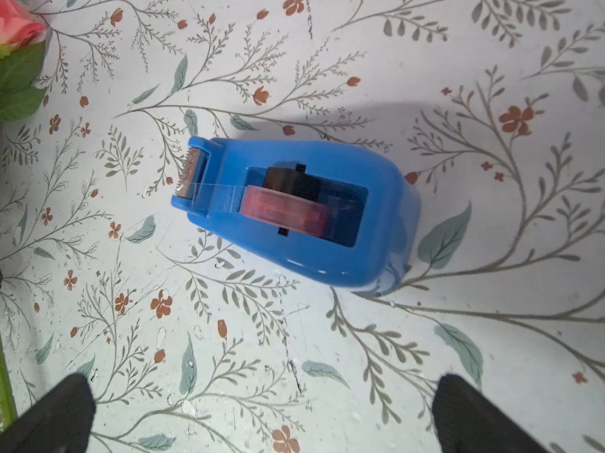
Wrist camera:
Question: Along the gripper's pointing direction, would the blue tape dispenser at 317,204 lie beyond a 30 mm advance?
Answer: yes

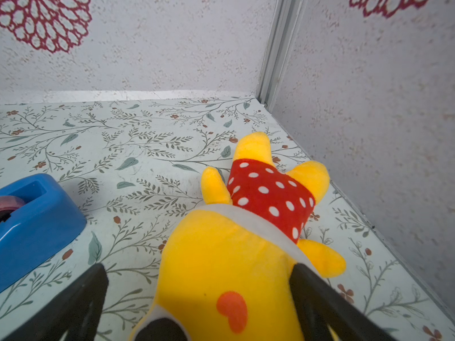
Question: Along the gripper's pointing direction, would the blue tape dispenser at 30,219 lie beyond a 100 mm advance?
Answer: no

